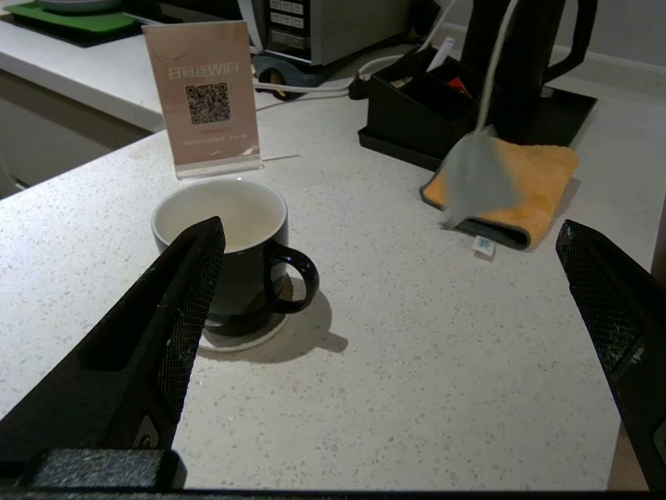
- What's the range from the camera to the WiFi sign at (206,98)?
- 0.493 meters.
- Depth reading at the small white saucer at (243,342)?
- 0.347 meters.
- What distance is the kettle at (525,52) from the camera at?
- 0.610 meters.
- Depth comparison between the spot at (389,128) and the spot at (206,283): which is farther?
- The spot at (389,128).
